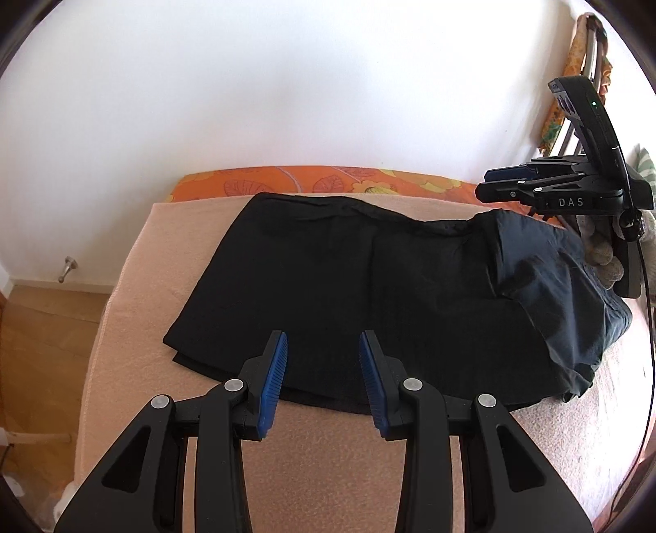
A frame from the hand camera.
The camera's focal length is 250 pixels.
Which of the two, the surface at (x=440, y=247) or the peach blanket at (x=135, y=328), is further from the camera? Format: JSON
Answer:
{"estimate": "surface at (x=440, y=247)"}
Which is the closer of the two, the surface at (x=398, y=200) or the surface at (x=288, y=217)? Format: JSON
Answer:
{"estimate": "surface at (x=288, y=217)"}
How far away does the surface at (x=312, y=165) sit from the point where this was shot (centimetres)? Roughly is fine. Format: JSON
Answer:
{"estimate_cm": 38}
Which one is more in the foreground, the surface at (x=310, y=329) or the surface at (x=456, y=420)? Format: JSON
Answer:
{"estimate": "surface at (x=456, y=420)"}
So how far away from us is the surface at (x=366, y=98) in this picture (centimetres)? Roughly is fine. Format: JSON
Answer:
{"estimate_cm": 29}
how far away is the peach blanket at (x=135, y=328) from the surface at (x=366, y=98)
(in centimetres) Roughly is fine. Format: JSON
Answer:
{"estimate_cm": 39}
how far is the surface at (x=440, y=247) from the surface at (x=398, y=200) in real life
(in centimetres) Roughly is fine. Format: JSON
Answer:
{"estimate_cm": 10}
